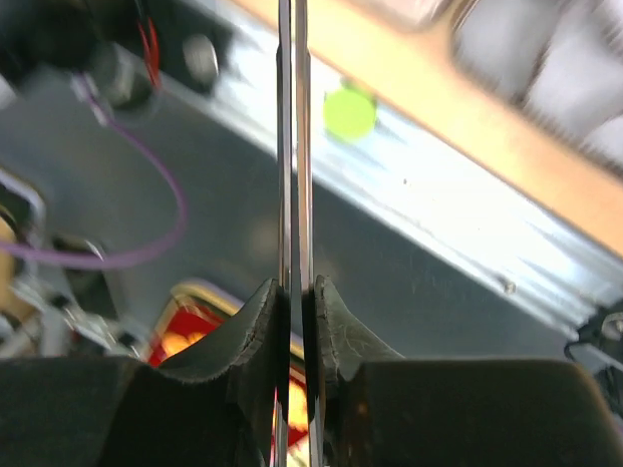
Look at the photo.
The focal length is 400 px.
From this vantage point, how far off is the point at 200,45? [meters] Approx. 0.328 meters.
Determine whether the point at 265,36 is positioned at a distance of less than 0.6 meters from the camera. Yes.
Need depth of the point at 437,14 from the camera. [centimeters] Approx. 26.9 centimeters.
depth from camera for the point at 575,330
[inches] Approx. 15.3 inches.
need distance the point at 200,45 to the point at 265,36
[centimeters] Approx. 5.8 centimeters.
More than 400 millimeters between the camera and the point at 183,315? Yes.
